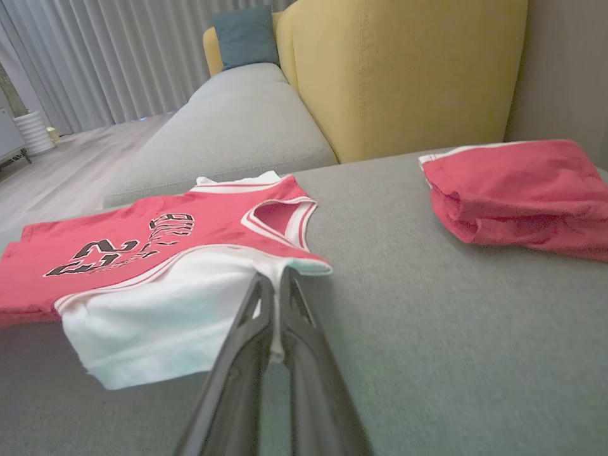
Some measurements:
The spot at pixel <21, 251> vs the spot at pixel <585, 180>, which is nearer the lens?
The spot at pixel <585, 180>.
How distant is the spot at pixel <364, 199> from the white sleeve seen at <166, 316>?
Approximately 29.8 cm.
Is the spot at pixel <366, 304> in excess of 51 cm from the lens? Return a boolean.
False
Determine whether the spot at pixel <188, 33> is located at a distance greater than 160 cm from the camera. Return a boolean.
True
Tell me by how much the spot at pixel <364, 199> is farther from the camera than the white sleeve seen at <166, 316>.
Approximately 25.9 cm.
Work out how far the spot at pixel <87, 37> is from the camera's viewpoint.
Approximately 311.6 cm.
